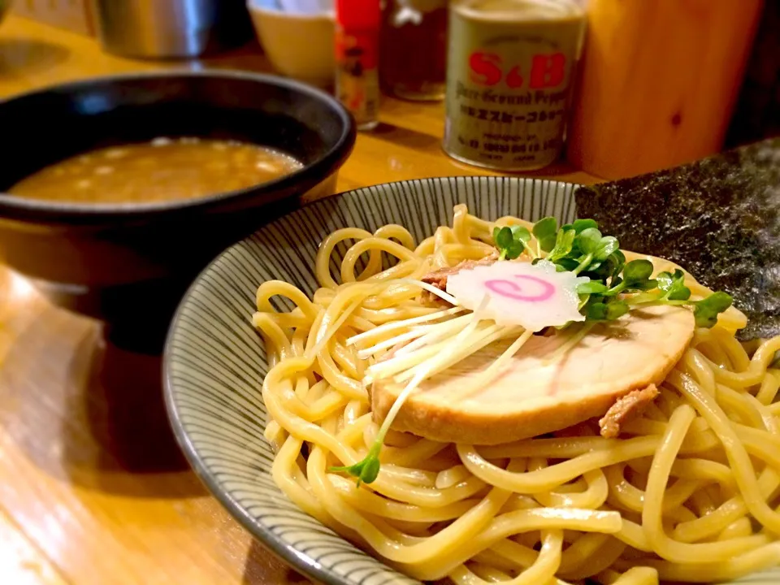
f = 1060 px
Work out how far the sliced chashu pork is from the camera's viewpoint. About 282 mm
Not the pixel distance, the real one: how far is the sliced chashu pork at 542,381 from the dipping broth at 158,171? About 198 mm
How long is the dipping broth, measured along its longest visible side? About 113 mm
